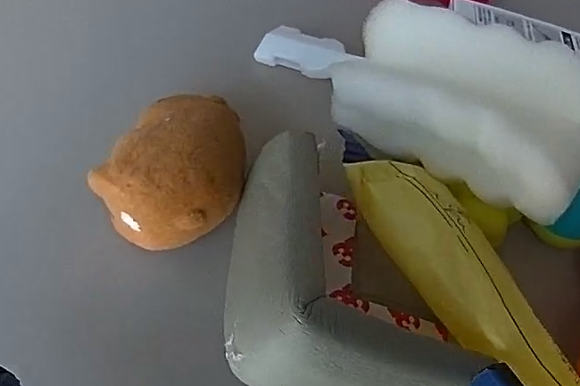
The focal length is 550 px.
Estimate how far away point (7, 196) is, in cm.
15.7
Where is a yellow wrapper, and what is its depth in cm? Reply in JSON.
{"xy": [413, 214], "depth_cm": 12.7}
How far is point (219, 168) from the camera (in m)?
0.138
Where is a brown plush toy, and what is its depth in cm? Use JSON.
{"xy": [169, 182], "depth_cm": 13.2}
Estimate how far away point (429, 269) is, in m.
0.124
